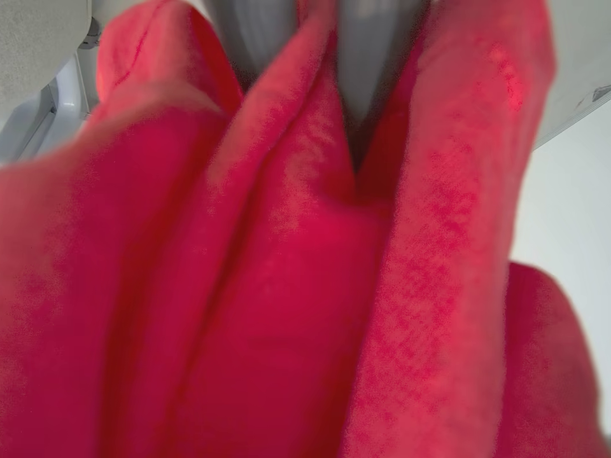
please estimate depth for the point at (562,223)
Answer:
~22.8 inches.
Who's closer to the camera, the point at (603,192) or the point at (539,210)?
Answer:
The point at (603,192).
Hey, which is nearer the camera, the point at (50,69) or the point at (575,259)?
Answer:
The point at (50,69).
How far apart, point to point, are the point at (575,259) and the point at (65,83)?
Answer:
~39.6 inches.
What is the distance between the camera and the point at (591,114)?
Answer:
~22.4 inches.
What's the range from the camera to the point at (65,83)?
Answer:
~23.2 inches.
